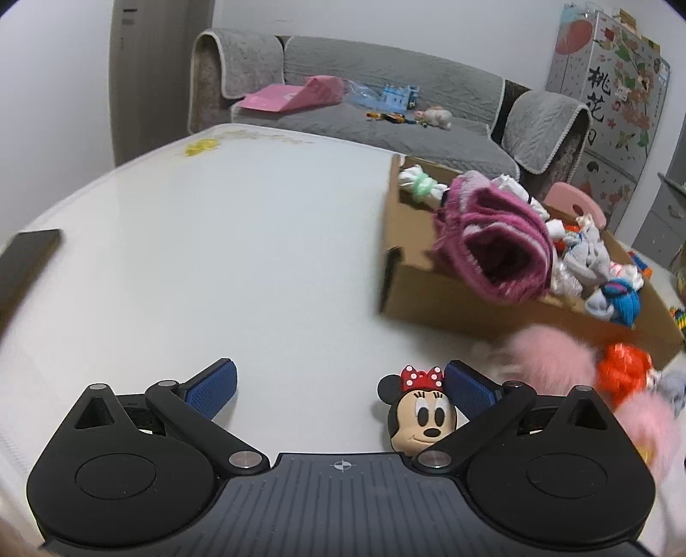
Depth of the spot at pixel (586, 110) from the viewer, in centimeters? 74.0 cm or so.
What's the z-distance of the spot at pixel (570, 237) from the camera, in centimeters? That's 28.7 cm.
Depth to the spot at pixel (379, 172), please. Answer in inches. Somewhere near 16.8 in.
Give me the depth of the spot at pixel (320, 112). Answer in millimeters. I'd estimate 1123 mm.
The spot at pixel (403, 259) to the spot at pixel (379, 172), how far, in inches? Somewhere around 11.3 in.
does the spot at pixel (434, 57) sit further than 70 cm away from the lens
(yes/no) Yes.
